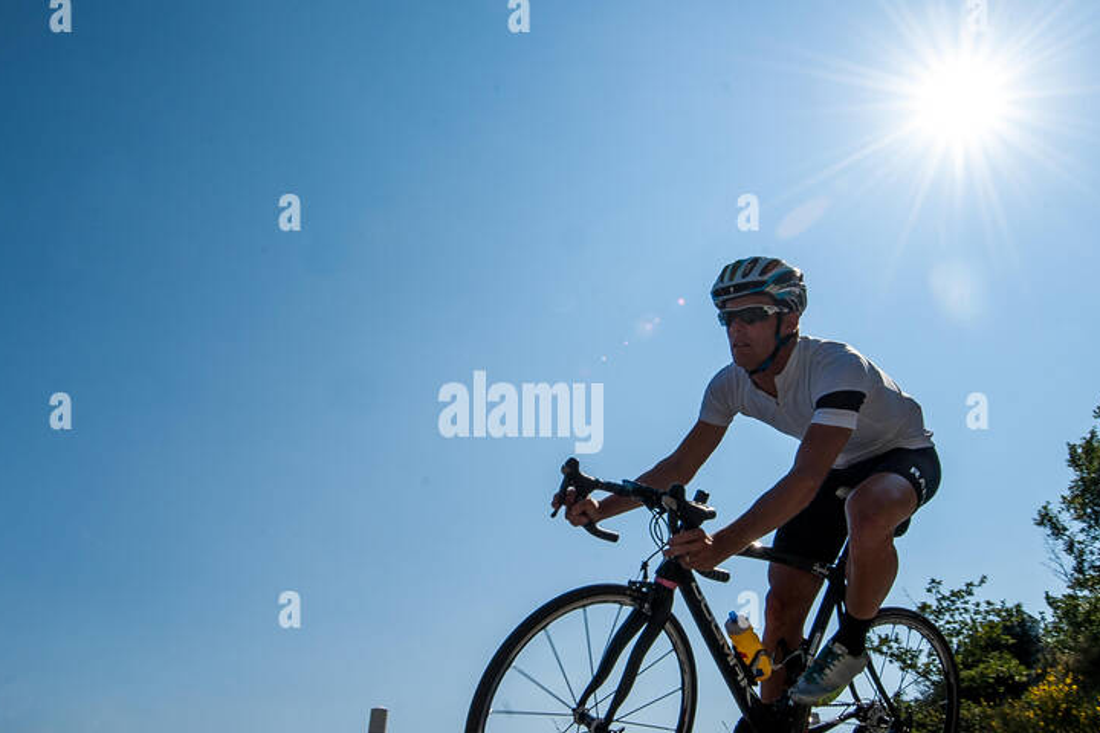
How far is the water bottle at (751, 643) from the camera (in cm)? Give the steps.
Edge pixels: (729, 614), (768, 675)
Real size ≈ 31.2 cm
Apparent size = √((768 - 729)² + (675 - 614)²) = 72 px
Focal length ≈ 870 px
Depth = focal length · real size / apparent size = 870 · 31.2 / 72 = 377.0 cm
